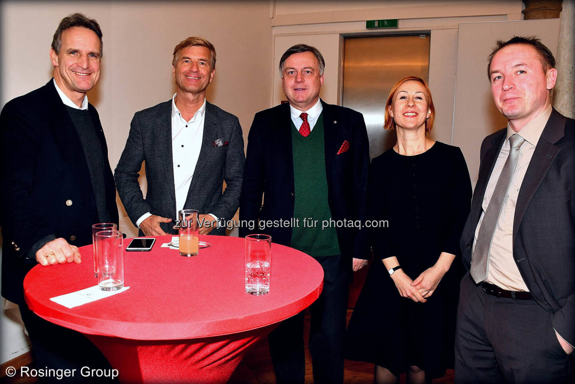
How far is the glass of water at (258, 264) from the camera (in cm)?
144.5
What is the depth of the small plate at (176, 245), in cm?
195.5
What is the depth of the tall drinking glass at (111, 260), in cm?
139.4
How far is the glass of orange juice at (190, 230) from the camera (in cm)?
177.5
